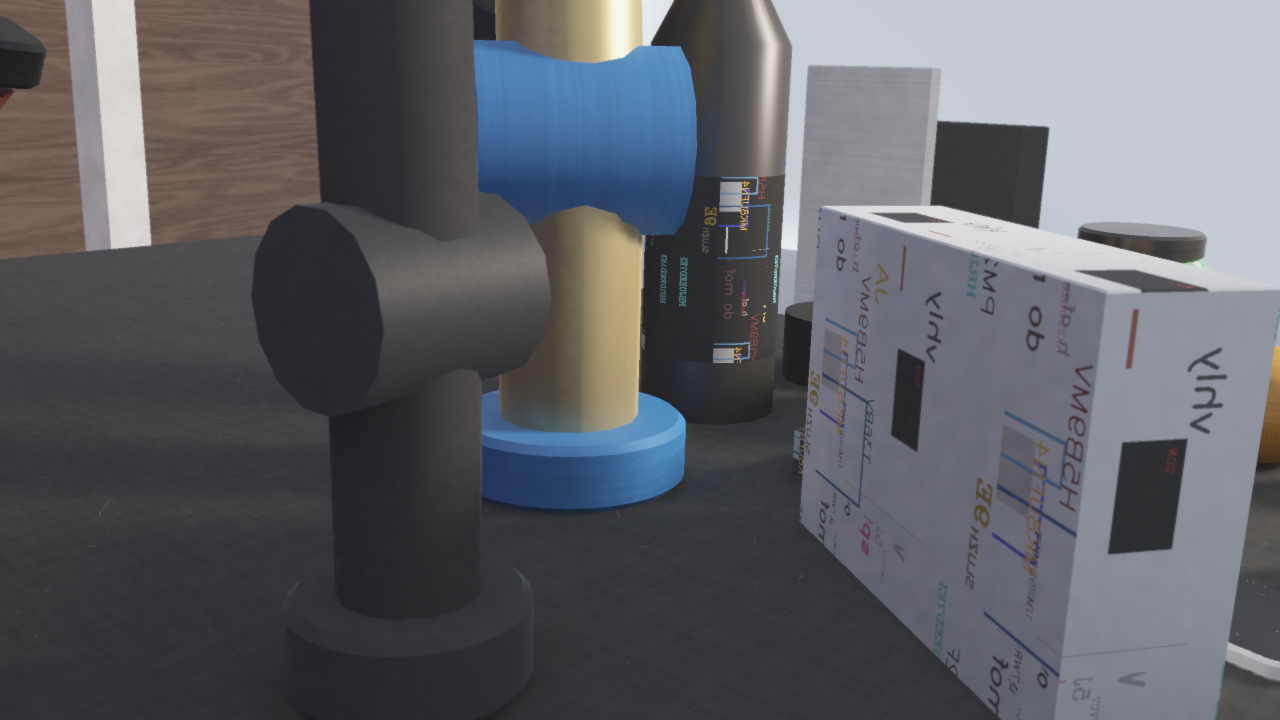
Question: distance camera pixel column 1240, row 605
[a] 101.7 cm
[b] 49.0 cm
Answer: b

Question: By how much does the camera's distance to pixel column 804, row 337 exceed its distance to pixel column 590, row 603?
[a] 34.5 cm
[b] 58.0 cm
Answer: a

Question: Is it pixel column 897, row 594 or pixel column 454, row 429 that's closer to the camera?
[a] pixel column 897, row 594
[b] pixel column 454, row 429
Answer: b

